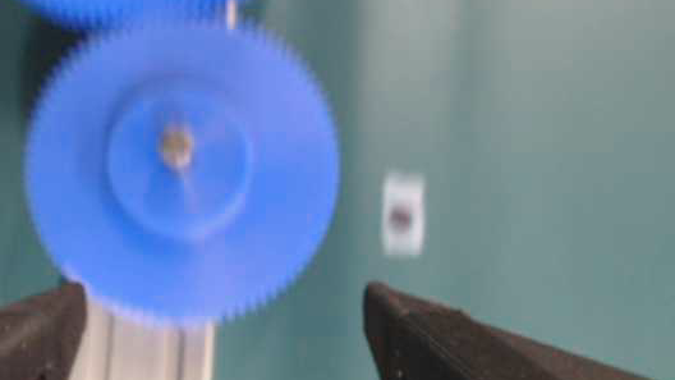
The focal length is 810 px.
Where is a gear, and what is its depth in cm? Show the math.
Position in the image: (182, 163)
Edges: (27, 179), (338, 170)
Span in pixels = √((338 - 27)² + (179 - 170)²) = 311 px
True span ≈ 12.0 cm
Depth = focal length · true span / span in pixels = 810 · 12.0 / 311 = 31.3 cm
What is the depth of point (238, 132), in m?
0.307
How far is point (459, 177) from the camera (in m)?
0.369
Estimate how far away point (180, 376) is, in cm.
35.1
